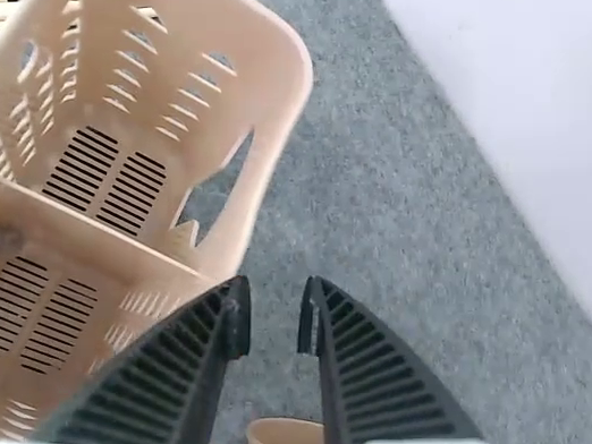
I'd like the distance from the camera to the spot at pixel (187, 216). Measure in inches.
Roughly 11.3in.

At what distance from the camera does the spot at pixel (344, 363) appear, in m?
Roughly 0.100m.

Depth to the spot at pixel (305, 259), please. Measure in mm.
Roughly 312mm.

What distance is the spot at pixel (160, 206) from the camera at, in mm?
Roughly 267mm.

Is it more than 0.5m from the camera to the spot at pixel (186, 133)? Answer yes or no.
No.

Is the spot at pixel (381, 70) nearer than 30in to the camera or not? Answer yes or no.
Yes.

